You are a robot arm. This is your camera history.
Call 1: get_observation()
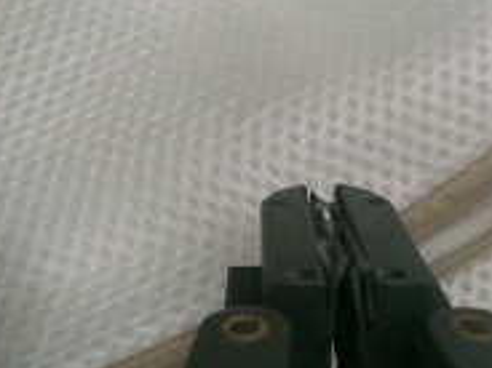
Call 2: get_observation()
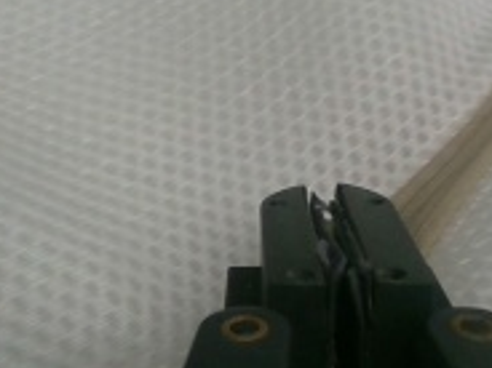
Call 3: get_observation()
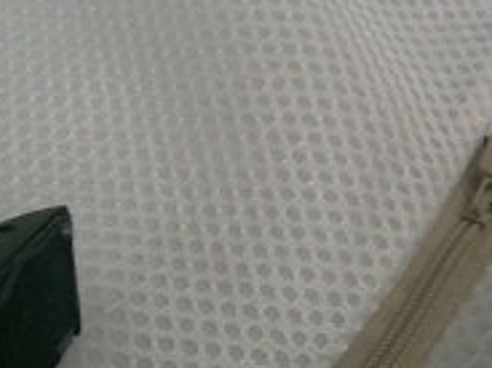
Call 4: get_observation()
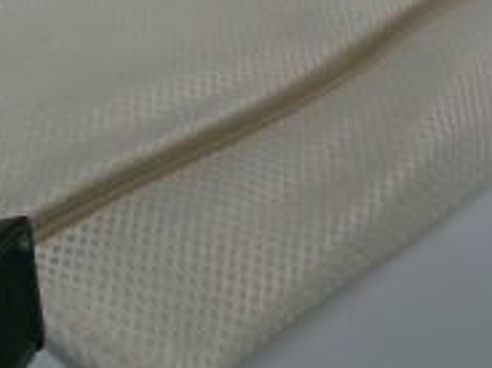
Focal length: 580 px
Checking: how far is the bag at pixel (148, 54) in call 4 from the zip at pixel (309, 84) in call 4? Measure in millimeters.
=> 65 mm
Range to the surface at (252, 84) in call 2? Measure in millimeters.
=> 138 mm
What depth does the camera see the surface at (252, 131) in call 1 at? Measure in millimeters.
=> 128 mm
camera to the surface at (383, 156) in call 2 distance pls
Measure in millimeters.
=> 123 mm
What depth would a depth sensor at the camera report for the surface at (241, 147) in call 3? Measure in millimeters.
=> 106 mm
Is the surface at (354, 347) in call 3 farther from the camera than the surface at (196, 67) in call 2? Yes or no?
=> no
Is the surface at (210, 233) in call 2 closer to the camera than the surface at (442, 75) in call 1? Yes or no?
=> yes
